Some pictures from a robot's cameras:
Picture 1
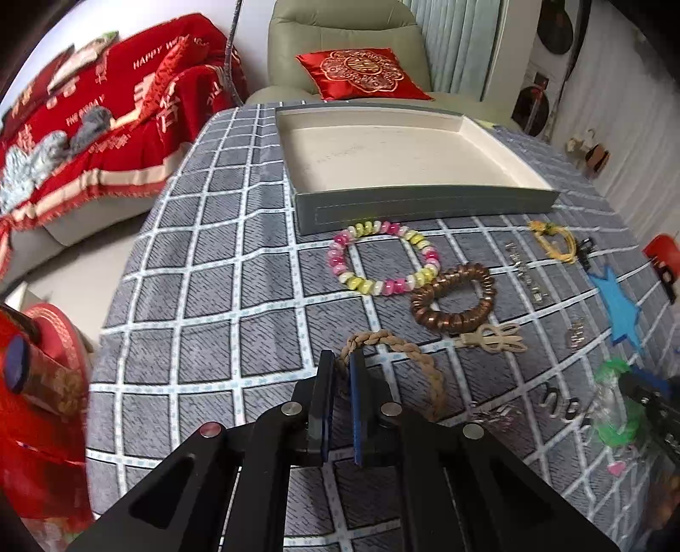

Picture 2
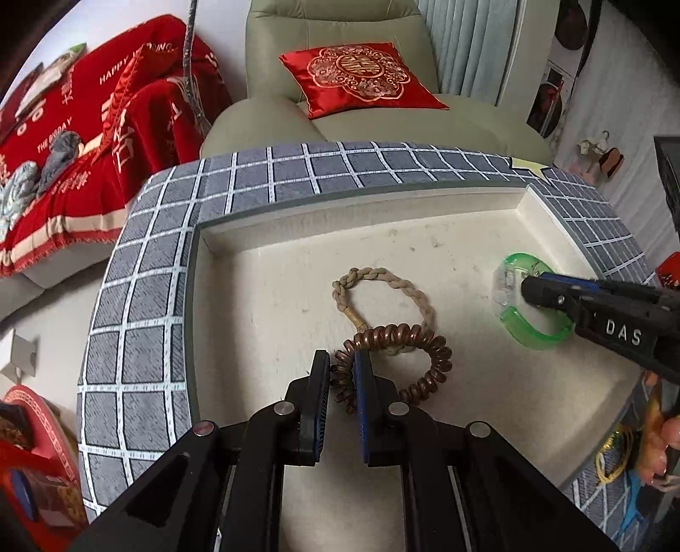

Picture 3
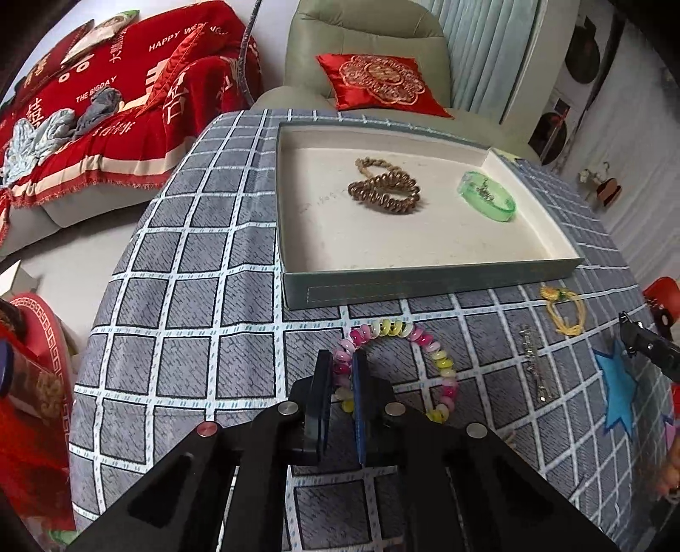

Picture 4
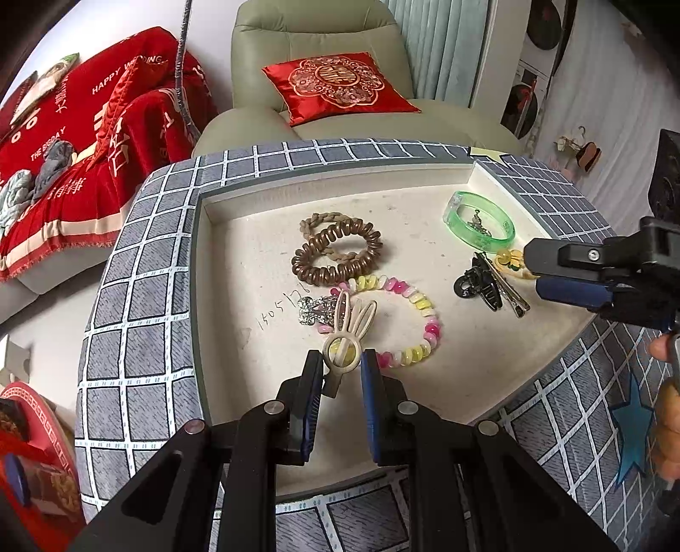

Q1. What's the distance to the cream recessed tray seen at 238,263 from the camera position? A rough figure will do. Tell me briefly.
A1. 7 in.

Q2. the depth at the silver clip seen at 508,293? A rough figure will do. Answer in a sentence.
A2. It's roughly 7 in from the lens.

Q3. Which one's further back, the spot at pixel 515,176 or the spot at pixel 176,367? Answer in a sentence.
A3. The spot at pixel 515,176 is farther.

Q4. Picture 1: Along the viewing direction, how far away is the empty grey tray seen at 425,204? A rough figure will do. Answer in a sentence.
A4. It's 7 in away.

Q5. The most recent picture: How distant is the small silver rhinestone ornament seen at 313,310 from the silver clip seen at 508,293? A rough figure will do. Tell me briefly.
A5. Looks like 6 in.

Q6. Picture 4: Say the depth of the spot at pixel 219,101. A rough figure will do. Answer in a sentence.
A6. Its depth is about 40 in.

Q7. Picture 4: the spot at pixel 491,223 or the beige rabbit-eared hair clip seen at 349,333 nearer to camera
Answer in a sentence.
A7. Pretty sure it's the beige rabbit-eared hair clip seen at 349,333.

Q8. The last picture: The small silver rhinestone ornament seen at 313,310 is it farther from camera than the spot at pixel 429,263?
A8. no

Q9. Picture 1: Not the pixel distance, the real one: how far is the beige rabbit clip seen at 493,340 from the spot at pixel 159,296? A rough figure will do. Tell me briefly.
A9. roughly 8 in

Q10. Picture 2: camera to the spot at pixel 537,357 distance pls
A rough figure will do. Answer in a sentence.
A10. It's about 5 in away.

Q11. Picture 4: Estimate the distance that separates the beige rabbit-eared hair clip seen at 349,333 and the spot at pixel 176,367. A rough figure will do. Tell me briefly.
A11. About 4 in.

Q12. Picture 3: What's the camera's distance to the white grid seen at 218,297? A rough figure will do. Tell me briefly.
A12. 6 in.

